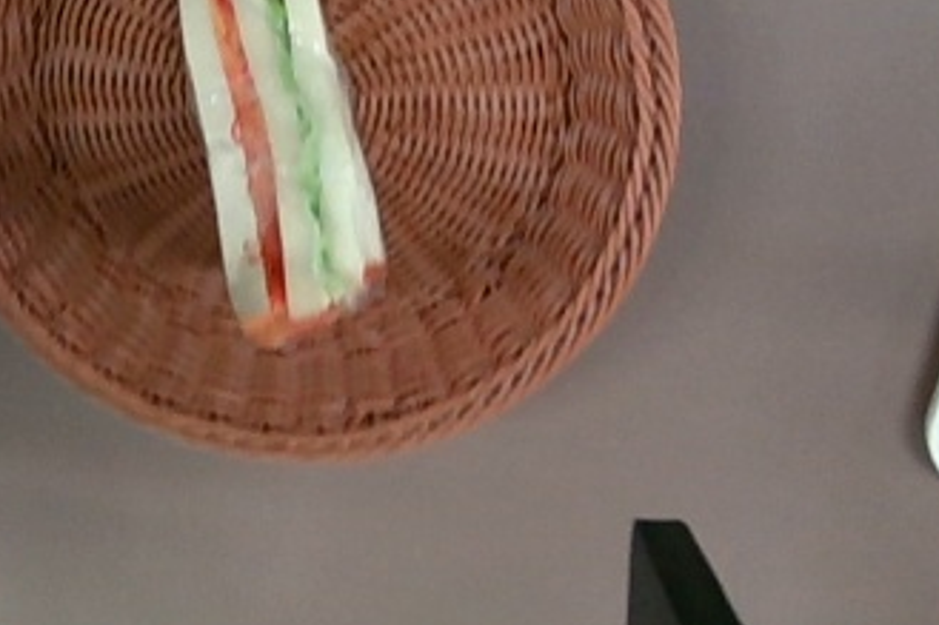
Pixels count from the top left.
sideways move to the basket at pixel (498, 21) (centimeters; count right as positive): 5.4
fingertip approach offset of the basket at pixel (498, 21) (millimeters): 283
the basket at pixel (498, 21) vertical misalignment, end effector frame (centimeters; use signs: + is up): 6.8
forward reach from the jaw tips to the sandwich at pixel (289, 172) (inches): 8.3
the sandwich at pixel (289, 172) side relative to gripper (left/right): left
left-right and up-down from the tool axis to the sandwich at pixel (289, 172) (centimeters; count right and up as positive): (-2.2, 2.0)
